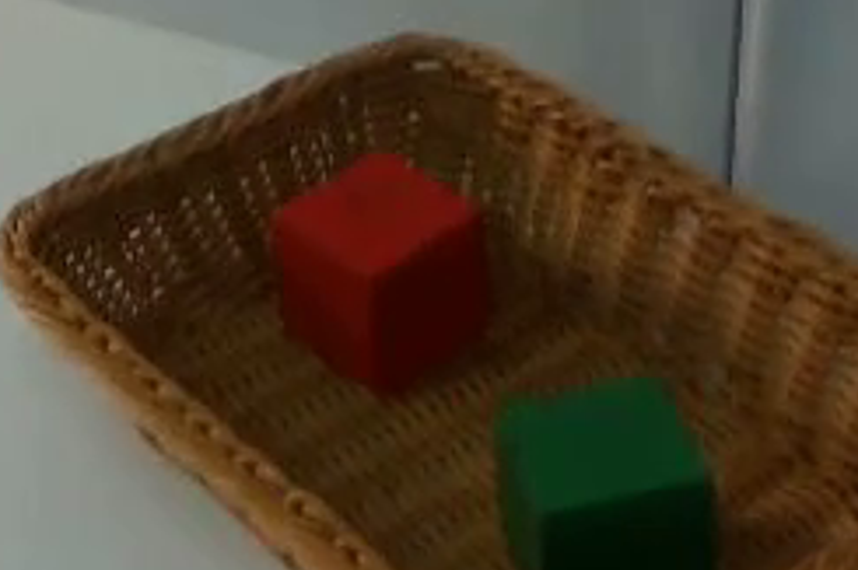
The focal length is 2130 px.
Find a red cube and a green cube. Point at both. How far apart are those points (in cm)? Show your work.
Red cube: pixel (383, 250), depth ≈ 65.6 cm
Green cube: pixel (600, 466), depth ≈ 57.6 cm
Difference in the image plane ≈ 9.0 cm
Depth difference = 65.6 - 57.6 = 8.0 cm
Straight-line distance = sqrt(difference in the image plane^2 + depth difference^2) = sqrt(9.0^2 + 8.0^2) = 12.0 cm
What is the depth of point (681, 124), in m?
0.775
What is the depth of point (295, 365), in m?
0.696
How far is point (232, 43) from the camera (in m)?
0.863
